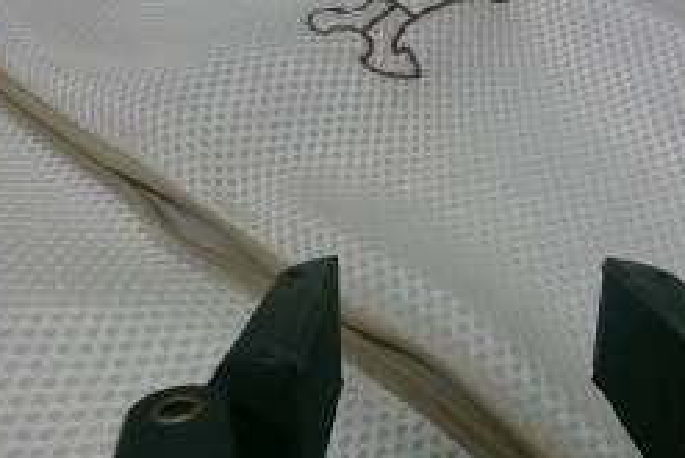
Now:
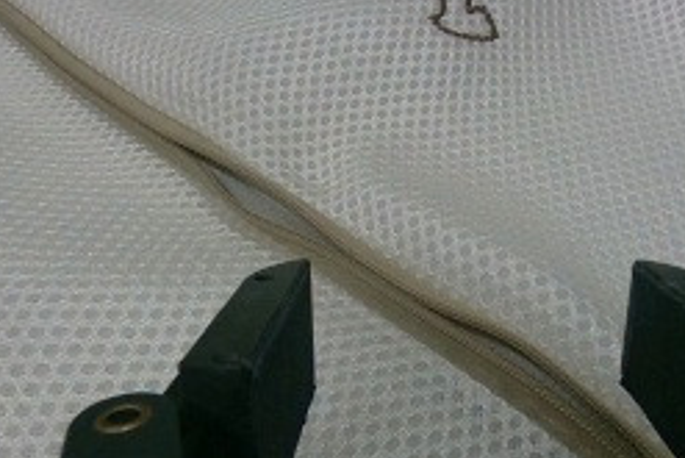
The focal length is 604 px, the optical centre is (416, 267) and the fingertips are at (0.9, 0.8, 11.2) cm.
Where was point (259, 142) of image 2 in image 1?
[195, 172]
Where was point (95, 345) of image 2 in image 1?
[33, 361]
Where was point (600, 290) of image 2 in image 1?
[499, 307]
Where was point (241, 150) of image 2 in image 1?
[178, 179]
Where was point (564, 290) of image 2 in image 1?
[466, 307]
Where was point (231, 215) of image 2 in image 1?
[168, 239]
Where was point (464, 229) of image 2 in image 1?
[379, 253]
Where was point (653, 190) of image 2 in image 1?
[556, 216]
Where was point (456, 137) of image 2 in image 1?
[380, 168]
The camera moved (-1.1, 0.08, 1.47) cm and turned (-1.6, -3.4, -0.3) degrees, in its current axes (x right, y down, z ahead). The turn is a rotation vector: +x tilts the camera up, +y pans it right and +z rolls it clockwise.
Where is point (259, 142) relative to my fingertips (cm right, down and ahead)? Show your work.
Match in image 1: (195, 172)
Lens distortion: small
Without the rotation = (195, 172) rotated by (1.6, 3.4, 0.3) degrees = (234, 156)
Parallax in x = 234 − 259 = -25 px
Pixels from centre = 234 − 416 = -182 px
Depth = (focal length × move right − pixels from centre × move ahead) ÷ parallax = (604 × (-1.1) − (-182) × 1.47) ÷ (-25) = (-664.4 − (-267.54)) ÷ (-25) = -396.86 ÷ (-25) = 15.9 cm
Right of the camera = (x − centre x) × depth ÷ focal length = (259 − 416) × 15.9 ÷ 604 = -4.1 cm
Down from the camera = (y − centre y) × depth ÷ focal length = (142 − 267) × 15.9 ÷ 604 = -3.3 cm
From the fingertips = (right, down, depth) − fingertips = (-4.1, -3.3, 15.9) − (0.9, 0.8, 11.2) = (-5.0, -4.1, 4.7) cm
If I closed now, would that point be between the fingertips? no
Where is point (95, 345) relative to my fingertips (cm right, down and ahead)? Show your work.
Match in image 1: (33, 361)
Lens distortion: small
Without the rotation = (33, 361) rotated by (1.6, 3.4, 0.3) degrees = (82, 339)
Parallax in x = 82 − 95 = -13 px
Pixels from centre = 82 − 416 = -334 px
Depth = (focal length × move right − pixels from centre × move ahead) ÷ parallax = (604 × (-1.1) − (-334) × 1.47) ÷ (-13) = (-664.4 − (-490.98)) ÷ (-13) = -173.42 ÷ (-13) = 13.3 cm
Right of the camera = (x − centre x) × depth ÷ focal length = (95 − 416) × 13.3 ÷ 604 = -7.1 cm
Down from the camera = (y − centre y) × depth ÷ focal length = (345 − 267) × 13.3 ÷ 604 = 1.7 cm
From the fingertips = (right, down, depth) − fingertips = (-7.1, 1.7, 13.3) − (0.9, 0.8, 11.2) = (-8.0, 0.9, 2.1) cm
If I closed now, would that point be between the fingertips? no
